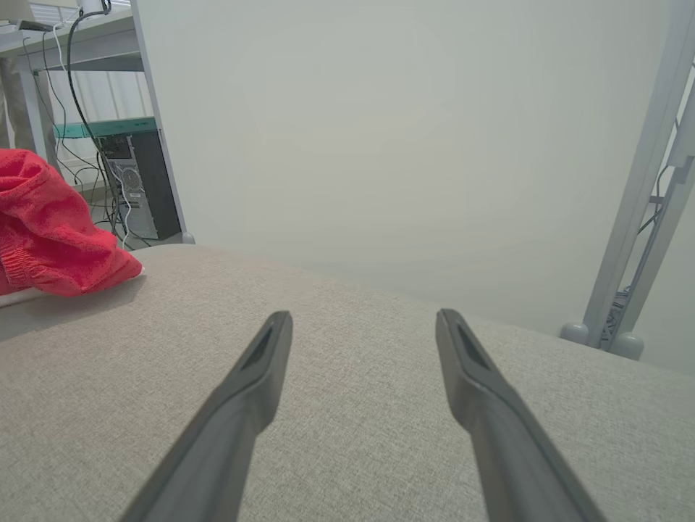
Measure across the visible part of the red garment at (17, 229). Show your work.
Physical size ≈ 12.4 cm
Opposite edges: (16, 150), (19, 290)
Size in the image = √((19 - 16)² + (290 - 150)²) = 140 px
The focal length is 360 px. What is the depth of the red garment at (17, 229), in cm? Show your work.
Depth = focal length · physical size / size in the image = 360 · 12.4 / 140 = 31.9 cm
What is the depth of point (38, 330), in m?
0.320
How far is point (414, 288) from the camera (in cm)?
68.8
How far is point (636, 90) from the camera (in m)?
0.419
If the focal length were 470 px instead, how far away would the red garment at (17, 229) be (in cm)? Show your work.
Depth = focal length · physical size / size in the image = 470 · 12.4 / 140 = 41.6 cm
